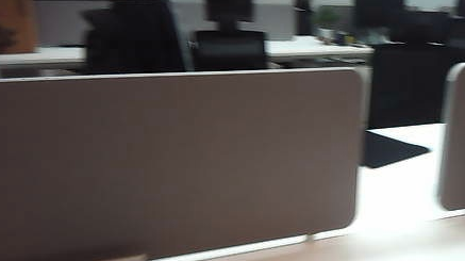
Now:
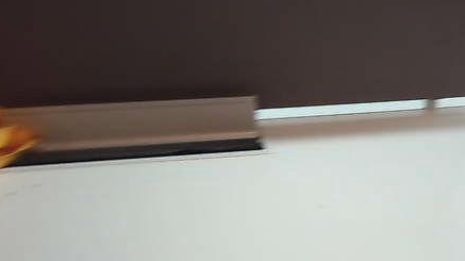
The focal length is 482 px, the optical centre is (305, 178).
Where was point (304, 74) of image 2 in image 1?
[191, 226]
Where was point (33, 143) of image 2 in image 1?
out of view
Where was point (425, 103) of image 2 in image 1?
[303, 238]
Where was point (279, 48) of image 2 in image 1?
[165, 208]
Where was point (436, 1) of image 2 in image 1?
[306, 158]
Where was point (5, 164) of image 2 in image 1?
out of view
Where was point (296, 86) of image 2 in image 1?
[184, 238]
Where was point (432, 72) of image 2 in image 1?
[308, 213]
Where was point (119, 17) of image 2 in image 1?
[0, 199]
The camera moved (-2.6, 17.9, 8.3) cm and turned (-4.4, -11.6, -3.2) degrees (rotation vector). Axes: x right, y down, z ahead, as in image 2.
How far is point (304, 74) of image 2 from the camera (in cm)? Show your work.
Match in image 1: (191, 226)
Lens distortion: small
With the camera's turn undone = (191, 226) rotated by (4.4, 11.6, 3.2) degrees = (290, 184)
Disparity in y = 184 − 74 = 110 px
Pixels from centre = 184 − 178 = 6 px
Depth = (focal length × move down − pixels from centre × move ahead) ÷ disparity = (482 × 17.9 − 6 × 8.3) ÷ 110 = (8627.8 − 49.8) ÷ 110 = 8578 ÷ 110 = 78.0 cm
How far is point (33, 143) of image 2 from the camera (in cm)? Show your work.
Match in image 1: out of view, so can't triangulate
Depth ≈ 69.1 cm
